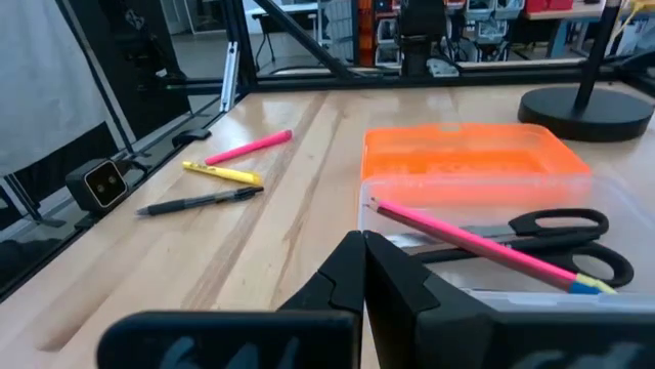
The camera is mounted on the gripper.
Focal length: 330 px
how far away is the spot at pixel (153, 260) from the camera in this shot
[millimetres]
305 mm
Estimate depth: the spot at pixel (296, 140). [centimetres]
50.2 cm
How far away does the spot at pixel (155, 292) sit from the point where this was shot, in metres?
0.272 m
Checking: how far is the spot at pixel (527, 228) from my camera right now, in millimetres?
272 mm
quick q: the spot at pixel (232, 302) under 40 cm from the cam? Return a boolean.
True
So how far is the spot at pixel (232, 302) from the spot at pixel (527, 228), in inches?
9.6 in
